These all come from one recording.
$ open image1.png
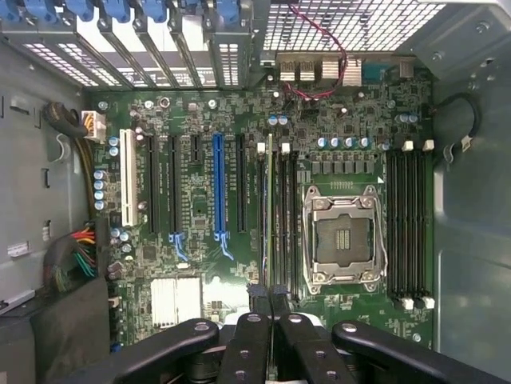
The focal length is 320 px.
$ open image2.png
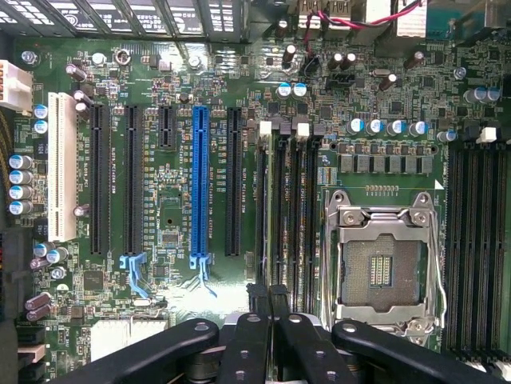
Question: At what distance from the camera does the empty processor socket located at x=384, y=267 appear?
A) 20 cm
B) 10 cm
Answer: A)

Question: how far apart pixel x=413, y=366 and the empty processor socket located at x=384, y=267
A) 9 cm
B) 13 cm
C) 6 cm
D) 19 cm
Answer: B)

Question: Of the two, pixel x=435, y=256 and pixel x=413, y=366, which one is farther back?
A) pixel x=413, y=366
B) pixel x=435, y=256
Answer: B)

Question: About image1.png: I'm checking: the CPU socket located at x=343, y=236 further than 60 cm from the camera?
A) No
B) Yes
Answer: A)

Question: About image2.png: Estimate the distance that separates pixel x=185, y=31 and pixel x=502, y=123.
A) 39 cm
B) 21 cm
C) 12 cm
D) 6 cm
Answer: B)

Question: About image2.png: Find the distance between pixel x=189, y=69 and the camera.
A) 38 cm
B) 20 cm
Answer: B)

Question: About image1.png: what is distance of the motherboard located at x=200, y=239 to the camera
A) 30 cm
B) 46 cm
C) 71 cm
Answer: A)

